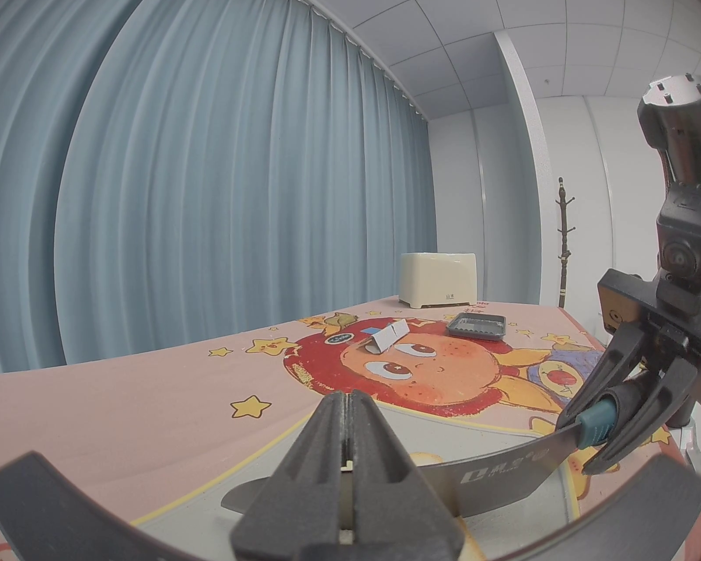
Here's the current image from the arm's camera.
1. Estimate the camera's range to the surface at column 306, row 116. I need it in inches. No need to be exact.
Around 42 inches.
2. What distance is the surface at column 498, row 267 from the camera at? I need it in inches. No need to be exact.
Around 90 inches.
3. Distance of the surface at column 498, row 267 relative to the surface at column 546, row 310? I need it in inches. No need to be exact.
Around 83 inches.
4. How far is the surface at column 406, row 109 from where the picture was taken? I need it in inches. No need to be exact.
Around 84 inches.
